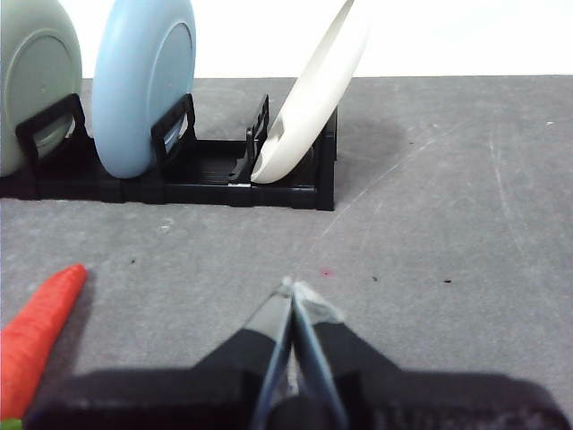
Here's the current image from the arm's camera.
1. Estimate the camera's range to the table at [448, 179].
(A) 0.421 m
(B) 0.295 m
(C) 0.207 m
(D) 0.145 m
(A)
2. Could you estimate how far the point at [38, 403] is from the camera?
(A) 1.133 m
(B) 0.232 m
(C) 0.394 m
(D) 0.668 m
(B)
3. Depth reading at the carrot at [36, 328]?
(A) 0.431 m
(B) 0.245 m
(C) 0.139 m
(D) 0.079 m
(B)
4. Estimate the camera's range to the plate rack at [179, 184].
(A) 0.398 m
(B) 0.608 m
(A)
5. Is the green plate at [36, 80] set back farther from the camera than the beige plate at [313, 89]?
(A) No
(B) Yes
(B)
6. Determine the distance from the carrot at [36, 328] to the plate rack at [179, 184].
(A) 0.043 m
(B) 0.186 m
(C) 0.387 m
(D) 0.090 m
(B)
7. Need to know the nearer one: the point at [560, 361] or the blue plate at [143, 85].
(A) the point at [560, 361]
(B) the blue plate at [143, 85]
(A)
